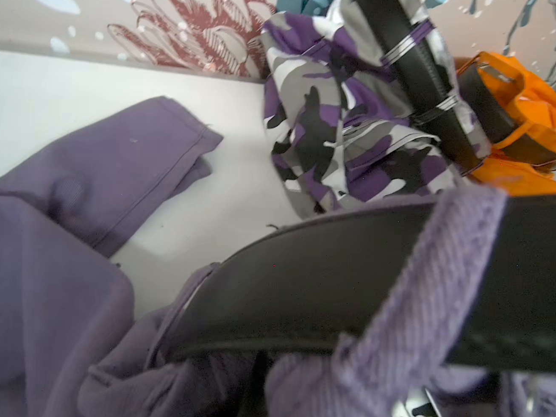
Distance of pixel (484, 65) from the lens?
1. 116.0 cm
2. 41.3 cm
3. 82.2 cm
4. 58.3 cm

2

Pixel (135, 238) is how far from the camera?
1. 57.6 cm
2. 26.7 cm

2

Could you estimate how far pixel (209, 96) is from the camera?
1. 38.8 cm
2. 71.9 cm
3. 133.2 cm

1

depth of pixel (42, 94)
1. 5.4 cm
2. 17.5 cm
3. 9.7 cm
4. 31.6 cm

4

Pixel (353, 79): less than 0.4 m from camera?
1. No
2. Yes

2

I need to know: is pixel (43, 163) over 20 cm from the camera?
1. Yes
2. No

1

